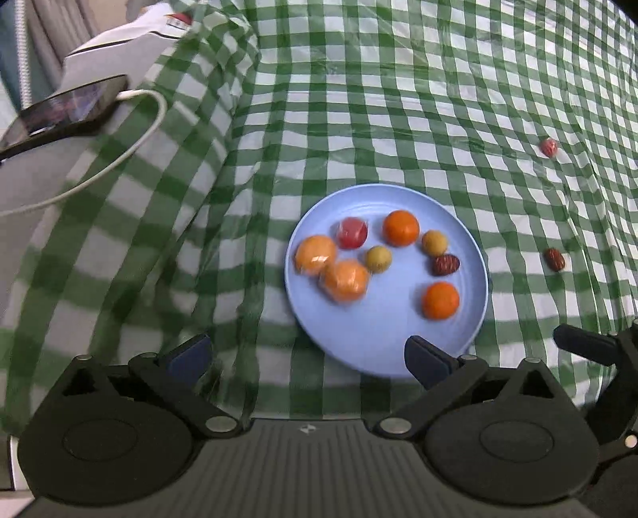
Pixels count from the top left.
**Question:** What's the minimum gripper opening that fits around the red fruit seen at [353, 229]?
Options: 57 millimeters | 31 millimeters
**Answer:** 31 millimeters

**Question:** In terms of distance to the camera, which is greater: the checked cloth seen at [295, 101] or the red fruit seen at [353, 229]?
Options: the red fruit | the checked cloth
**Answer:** the checked cloth

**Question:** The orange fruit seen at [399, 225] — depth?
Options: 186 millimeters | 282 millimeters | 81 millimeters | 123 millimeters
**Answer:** 282 millimeters

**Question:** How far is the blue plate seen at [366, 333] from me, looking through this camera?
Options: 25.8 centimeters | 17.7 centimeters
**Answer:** 25.8 centimeters

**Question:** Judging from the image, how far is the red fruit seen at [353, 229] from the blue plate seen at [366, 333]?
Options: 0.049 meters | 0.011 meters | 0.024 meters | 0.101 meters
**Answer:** 0.101 meters

